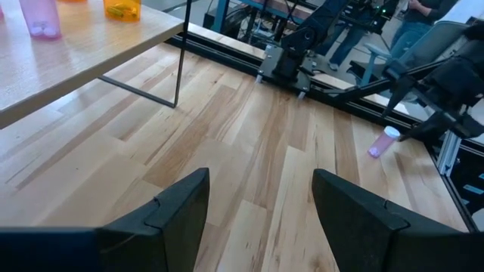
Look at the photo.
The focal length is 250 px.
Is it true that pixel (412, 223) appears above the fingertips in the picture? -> No.
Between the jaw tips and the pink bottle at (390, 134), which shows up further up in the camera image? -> In the camera image, the pink bottle at (390, 134) appears further up.
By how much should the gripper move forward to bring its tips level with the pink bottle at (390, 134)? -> About 32.1 centimeters, forward only.
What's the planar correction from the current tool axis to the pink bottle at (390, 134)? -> Move 25.4 centimeters to the right and 8.9 centimeters down.
